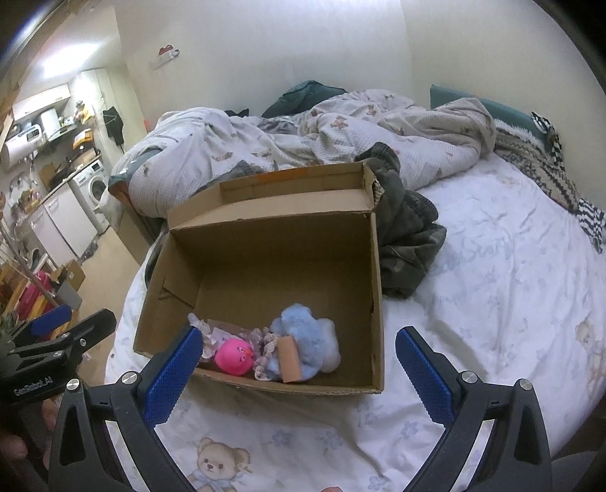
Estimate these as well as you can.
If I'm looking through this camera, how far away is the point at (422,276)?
30.6 cm
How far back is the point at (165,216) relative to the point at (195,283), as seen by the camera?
18.8 cm
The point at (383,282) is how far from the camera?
31.1 cm
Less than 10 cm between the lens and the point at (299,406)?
no
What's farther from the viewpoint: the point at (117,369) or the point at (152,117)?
the point at (152,117)
